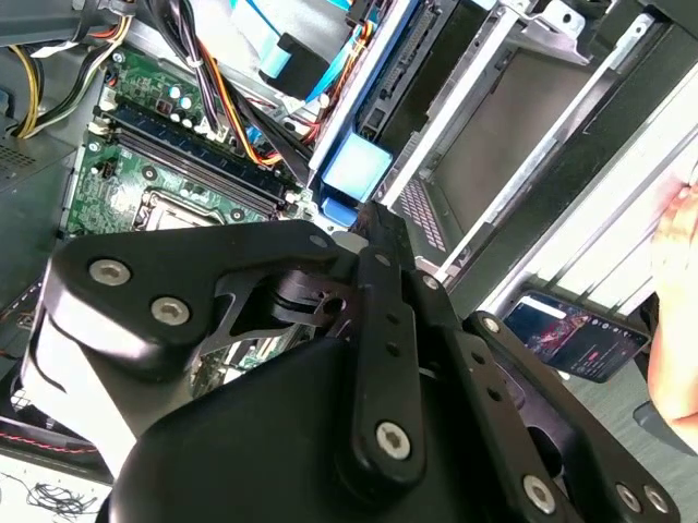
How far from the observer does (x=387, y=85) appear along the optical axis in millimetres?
182

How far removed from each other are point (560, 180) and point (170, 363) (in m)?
0.169

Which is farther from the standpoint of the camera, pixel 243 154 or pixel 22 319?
pixel 22 319

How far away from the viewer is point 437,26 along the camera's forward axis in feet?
0.554

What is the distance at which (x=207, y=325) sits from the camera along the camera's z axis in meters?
0.073

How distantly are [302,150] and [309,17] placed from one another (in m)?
0.103

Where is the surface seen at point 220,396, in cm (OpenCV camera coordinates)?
(-2.0, 2.1, 6.6)

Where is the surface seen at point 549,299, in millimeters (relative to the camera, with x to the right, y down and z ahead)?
(193, 39, 411)

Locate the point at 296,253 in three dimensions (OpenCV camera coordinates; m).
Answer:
(-0.012, -0.001, 0.104)

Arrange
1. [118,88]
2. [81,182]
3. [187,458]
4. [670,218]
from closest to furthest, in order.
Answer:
[187,458], [118,88], [81,182], [670,218]

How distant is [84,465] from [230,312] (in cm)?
28.2

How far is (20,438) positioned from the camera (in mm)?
281

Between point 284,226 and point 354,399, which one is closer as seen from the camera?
point 354,399

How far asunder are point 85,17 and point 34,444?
26.6 centimetres

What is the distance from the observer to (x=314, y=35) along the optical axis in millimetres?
305

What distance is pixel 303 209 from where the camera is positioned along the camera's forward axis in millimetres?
355

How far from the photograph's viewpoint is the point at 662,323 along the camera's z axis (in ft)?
1.378

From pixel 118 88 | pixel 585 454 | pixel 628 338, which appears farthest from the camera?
pixel 628 338

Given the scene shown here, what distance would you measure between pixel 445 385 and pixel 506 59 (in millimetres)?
289

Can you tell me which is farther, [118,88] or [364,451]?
[118,88]

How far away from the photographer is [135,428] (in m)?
0.062

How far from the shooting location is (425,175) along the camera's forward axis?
0.354 meters

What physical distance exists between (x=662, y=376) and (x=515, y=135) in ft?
1.202
